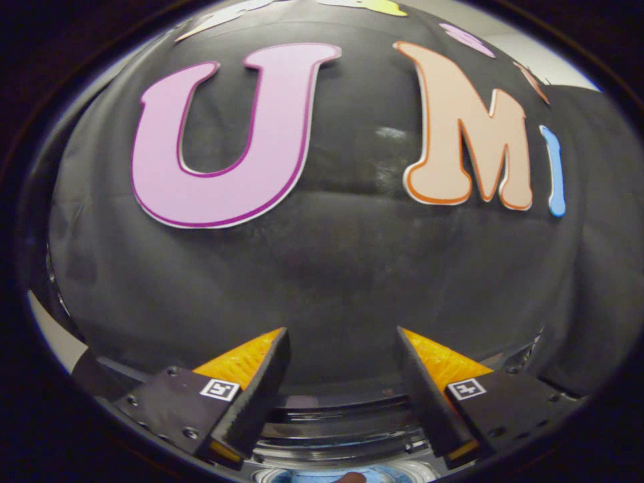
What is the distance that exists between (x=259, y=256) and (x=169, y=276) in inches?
6.26

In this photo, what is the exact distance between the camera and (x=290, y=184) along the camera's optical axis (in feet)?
0.861

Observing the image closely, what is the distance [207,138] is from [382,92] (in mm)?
252

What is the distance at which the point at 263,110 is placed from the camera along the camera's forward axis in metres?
0.230

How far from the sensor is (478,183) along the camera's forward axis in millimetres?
285

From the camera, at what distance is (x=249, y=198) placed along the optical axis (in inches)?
10.34

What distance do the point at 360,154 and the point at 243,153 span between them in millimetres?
149

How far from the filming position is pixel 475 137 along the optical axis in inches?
10.23

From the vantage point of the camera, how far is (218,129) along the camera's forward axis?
0.237 meters

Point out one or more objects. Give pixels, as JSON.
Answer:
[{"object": "washing machine", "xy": [343, 429]}]

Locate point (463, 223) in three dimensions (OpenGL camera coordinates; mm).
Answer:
(229, 38, -306)

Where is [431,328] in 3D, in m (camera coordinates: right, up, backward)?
(0.209, -0.195, -0.359)

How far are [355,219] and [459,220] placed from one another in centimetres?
17.8

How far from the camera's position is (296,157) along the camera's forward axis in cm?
25.3

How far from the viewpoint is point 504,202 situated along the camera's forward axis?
0.304 m
